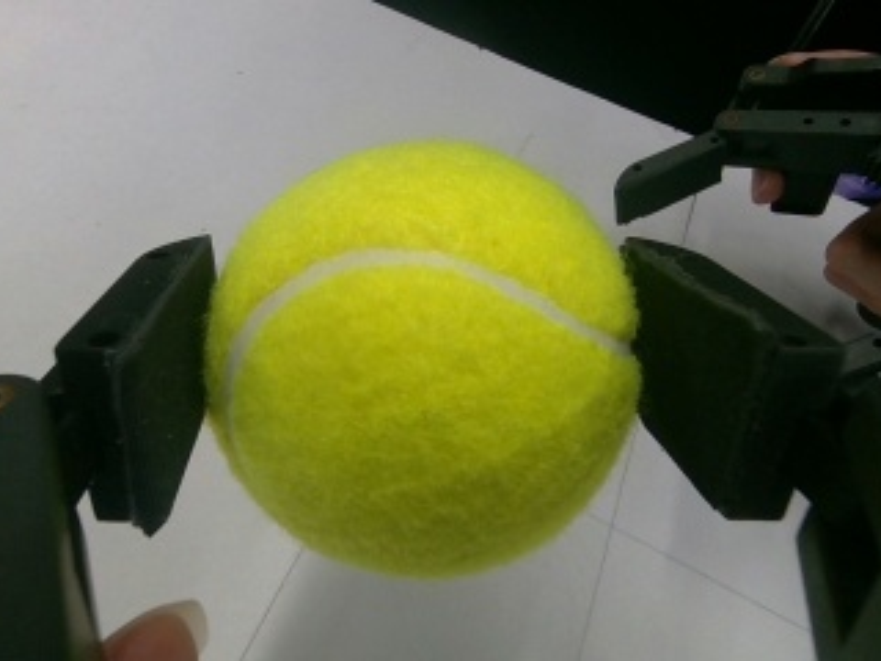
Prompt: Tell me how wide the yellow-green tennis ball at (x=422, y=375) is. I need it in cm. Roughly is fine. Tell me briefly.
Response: The estimated width of the yellow-green tennis ball at (x=422, y=375) is 7 cm.

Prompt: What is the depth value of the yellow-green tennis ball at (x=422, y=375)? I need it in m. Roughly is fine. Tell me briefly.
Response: Along the camera's viewing axis, the yellow-green tennis ball at (x=422, y=375) is 0.08 m out.

